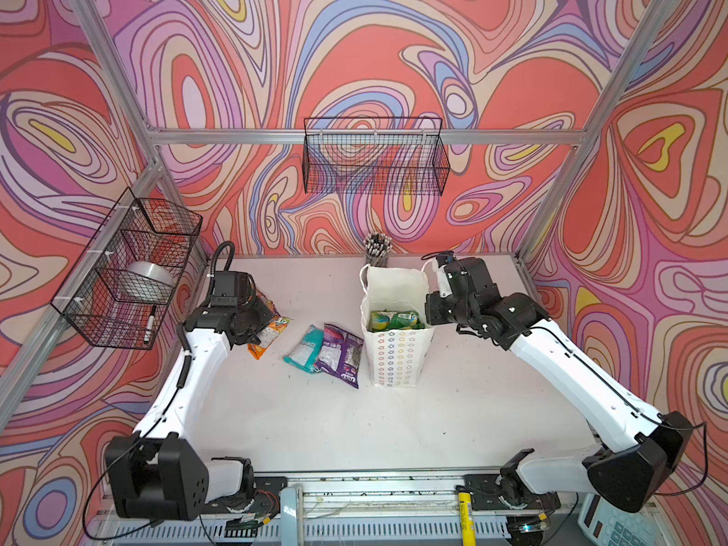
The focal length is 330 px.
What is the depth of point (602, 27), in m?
0.765
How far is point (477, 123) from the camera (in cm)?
93.1
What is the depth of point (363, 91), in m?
0.864
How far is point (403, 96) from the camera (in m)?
0.883
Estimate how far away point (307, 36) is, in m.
0.777
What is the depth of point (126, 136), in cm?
85.4
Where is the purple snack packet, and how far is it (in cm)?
(340, 351), 92.3 cm
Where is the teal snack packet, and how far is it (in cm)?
(306, 356), 93.1 cm
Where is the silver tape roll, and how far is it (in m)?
(143, 280), 0.711 m
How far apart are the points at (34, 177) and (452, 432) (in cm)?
102.2
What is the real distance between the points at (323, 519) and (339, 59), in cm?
105.9
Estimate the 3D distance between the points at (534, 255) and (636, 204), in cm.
44.5
